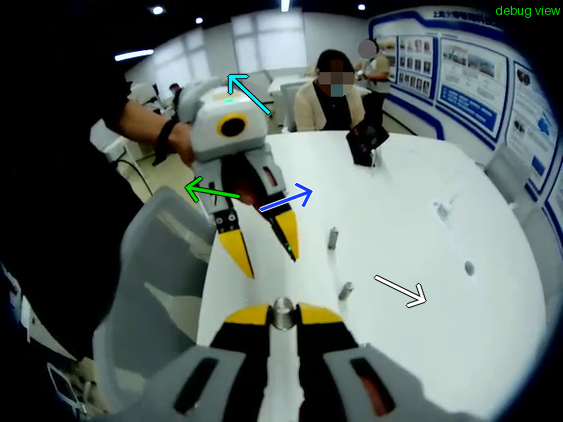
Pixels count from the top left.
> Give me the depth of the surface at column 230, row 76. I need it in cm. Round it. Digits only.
319
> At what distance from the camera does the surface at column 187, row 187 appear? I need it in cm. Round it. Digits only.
192
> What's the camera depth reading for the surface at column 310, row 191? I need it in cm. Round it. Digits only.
47
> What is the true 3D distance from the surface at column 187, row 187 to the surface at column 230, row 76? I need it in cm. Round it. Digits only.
318
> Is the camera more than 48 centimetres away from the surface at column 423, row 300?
No
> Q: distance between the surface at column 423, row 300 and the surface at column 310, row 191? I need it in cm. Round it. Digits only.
37
